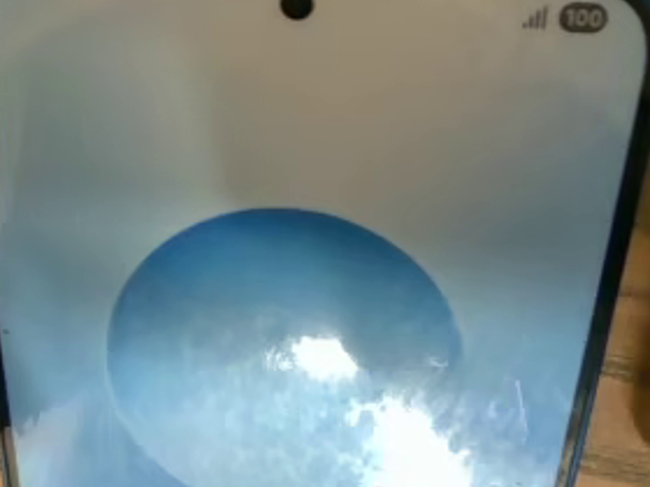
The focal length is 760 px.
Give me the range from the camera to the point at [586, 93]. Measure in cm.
Around 7.8 cm
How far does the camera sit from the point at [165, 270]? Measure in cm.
Around 8.8 cm
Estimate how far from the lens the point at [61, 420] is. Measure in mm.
Around 99 mm
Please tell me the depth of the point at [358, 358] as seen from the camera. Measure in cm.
Around 9.2 cm
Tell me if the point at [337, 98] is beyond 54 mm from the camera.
Yes
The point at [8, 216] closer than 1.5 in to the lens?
No
